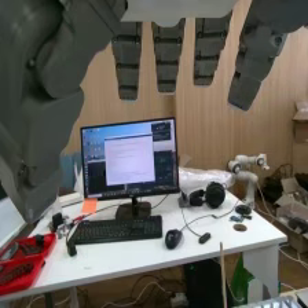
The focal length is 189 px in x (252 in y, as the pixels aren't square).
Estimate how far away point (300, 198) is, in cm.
221.1
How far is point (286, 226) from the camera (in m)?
1.877
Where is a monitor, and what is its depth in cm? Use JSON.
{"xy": [129, 160], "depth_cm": 105.8}
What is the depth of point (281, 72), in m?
2.780
